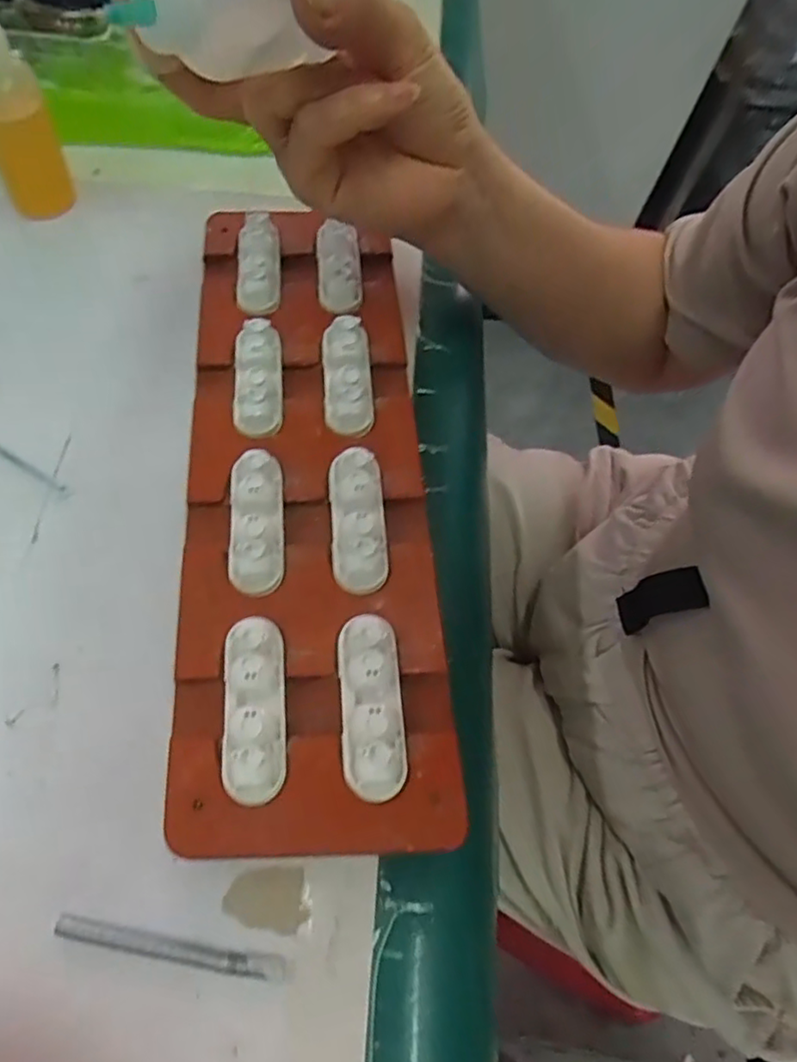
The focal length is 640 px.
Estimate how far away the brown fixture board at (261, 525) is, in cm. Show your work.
Edge pixels: (312, 214), (312, 857)
True size ≈ 27.6 cm
Size in the image = 857 − 214 = 643 px
Distance from the camera = focal length × true size / size in the image = 640 × 27.6 / 643 = 27.5 cm
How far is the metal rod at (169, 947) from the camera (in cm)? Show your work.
Edge pixels: (55, 925), (287, 972)
True size ≈ 7.6 cm
Size in the image = √((287 − 55)² + (972 − 925)²) = 237 px
Distance from the camera = focal length × true size / size in the image = 640 × 7.6 / 237 = 20.5 cm
